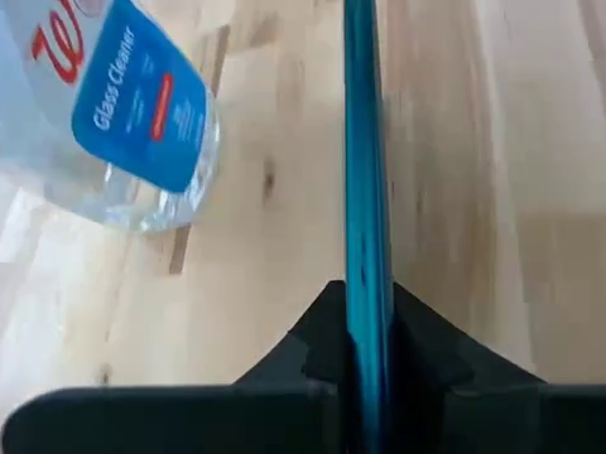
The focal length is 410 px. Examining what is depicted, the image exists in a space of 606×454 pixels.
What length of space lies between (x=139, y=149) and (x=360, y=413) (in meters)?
0.182

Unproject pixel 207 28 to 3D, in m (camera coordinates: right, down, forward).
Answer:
(-0.075, -0.157, 0.328)

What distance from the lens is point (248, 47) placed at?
0.302 meters

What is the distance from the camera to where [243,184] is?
25.5 cm

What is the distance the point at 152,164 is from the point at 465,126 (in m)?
0.166

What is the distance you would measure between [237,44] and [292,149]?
0.112m

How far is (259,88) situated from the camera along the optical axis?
28.2 cm

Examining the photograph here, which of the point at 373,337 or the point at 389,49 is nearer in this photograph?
the point at 373,337

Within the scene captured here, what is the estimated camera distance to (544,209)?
183mm

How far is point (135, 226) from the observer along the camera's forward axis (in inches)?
9.64

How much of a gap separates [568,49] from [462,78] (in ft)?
0.181

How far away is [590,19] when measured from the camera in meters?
0.210

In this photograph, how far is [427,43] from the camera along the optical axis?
243 mm

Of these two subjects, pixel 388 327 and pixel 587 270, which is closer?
pixel 388 327

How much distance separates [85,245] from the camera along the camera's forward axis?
28.7cm

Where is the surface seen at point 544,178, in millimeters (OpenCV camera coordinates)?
(116, -23, 188)

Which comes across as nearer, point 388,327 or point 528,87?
point 388,327
